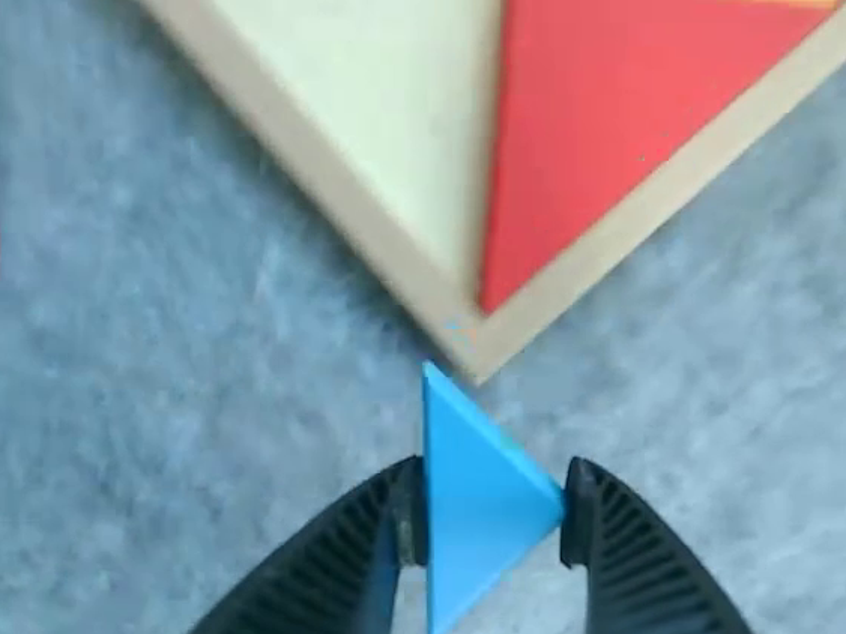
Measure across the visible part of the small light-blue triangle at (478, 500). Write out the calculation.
Actual span ≈ 2.5 cm
Edge pixels: (427, 501), (563, 499)
Span in pixels = √((563 - 427)² + (501 - 499)²) = 136 px
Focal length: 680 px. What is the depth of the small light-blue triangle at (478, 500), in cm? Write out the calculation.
Depth = focal length × actual span / span in pixels = 680 × 2.5 / 136 = 12.5 cm
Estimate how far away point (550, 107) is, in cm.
13.5
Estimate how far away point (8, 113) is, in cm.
13.2
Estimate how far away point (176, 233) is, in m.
0.139
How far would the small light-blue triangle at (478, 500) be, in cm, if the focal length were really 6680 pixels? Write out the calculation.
Depth = focal length × actual span / span in pixels = 6680 × 2.5 / 136 = 122.8 cm
